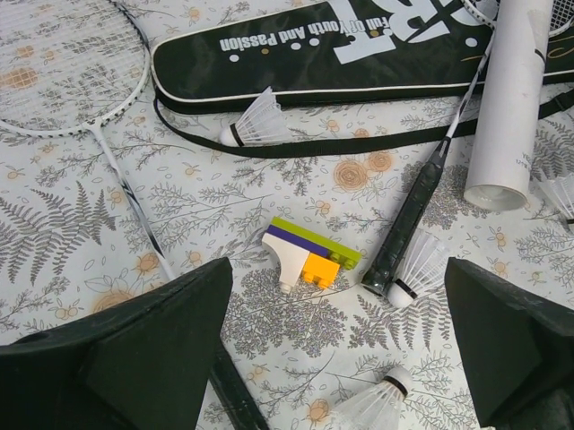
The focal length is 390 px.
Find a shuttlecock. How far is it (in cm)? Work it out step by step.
Location: (418, 277)
Endpoints: (404, 306), (438, 239)
Size in the image = √((438 − 404)² + (306 − 239)²) = 75 px
Physical size ≈ 7.6 cm
Distance from the camera = focal length × physical size / size in the image = 390 × 7.6 / 75 = 39.5 cm
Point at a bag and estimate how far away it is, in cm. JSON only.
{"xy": [336, 51], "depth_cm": 48.8}
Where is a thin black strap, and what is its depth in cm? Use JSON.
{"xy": [323, 147], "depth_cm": 44.8}
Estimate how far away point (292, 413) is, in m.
0.355
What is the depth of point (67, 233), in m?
0.384
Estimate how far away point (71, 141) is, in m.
0.417
